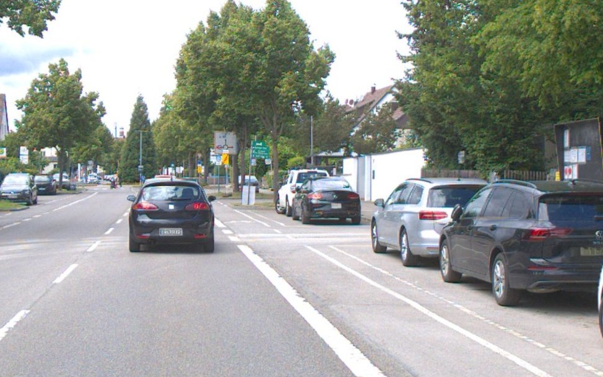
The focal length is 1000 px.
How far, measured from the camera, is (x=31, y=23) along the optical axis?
1083 inches

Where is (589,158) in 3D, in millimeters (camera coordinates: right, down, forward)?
(6132, -614, 22091)

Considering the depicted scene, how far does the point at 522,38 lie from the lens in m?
23.0

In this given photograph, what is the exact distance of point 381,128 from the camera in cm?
6051

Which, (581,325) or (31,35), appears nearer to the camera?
(581,325)

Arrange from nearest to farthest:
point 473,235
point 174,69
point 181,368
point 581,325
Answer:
point 181,368 → point 581,325 → point 473,235 → point 174,69

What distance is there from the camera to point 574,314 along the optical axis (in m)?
11.8

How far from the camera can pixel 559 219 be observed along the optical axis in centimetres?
1176

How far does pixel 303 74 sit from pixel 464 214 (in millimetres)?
31412

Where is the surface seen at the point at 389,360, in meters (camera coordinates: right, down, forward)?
(0.75, 1.39, 8.65)

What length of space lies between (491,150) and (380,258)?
36.2ft

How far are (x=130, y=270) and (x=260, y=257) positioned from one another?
11.2ft

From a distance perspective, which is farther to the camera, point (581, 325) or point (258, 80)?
point (258, 80)

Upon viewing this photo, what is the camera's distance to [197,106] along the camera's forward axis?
63.3 metres

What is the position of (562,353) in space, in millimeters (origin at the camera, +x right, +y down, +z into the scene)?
(2306, 1398, 9166)

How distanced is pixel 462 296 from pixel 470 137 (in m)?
17.4

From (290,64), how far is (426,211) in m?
30.4

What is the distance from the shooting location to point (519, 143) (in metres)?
29.4

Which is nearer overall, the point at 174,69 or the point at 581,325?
the point at 581,325

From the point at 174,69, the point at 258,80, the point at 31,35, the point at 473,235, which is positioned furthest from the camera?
the point at 174,69

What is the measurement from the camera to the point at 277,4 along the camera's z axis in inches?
1793

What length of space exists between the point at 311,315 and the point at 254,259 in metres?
7.06

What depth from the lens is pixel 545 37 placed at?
22.5m
